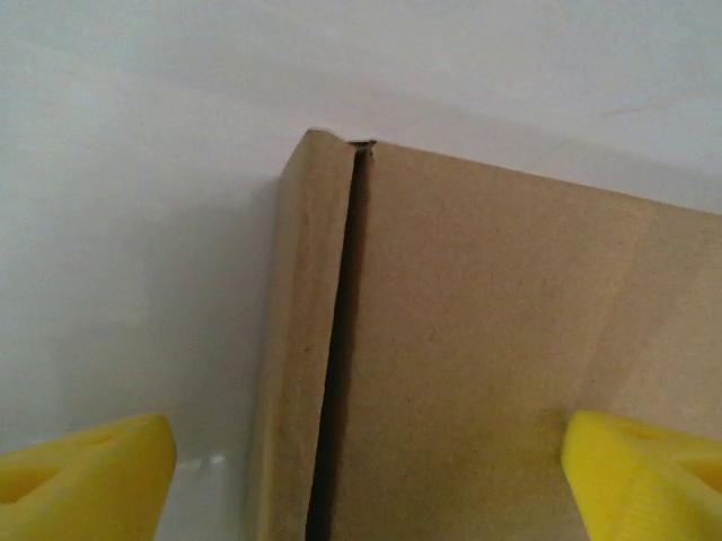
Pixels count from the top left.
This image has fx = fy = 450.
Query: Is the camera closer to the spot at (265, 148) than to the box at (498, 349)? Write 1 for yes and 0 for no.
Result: 0
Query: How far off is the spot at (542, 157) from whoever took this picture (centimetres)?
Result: About 15.0 cm
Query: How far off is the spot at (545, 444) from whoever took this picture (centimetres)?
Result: About 9.8 cm
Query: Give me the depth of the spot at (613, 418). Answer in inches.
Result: About 3.3 in
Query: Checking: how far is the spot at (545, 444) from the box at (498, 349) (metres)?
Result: About 0.027 m
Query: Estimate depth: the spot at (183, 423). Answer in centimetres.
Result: About 11.6 cm
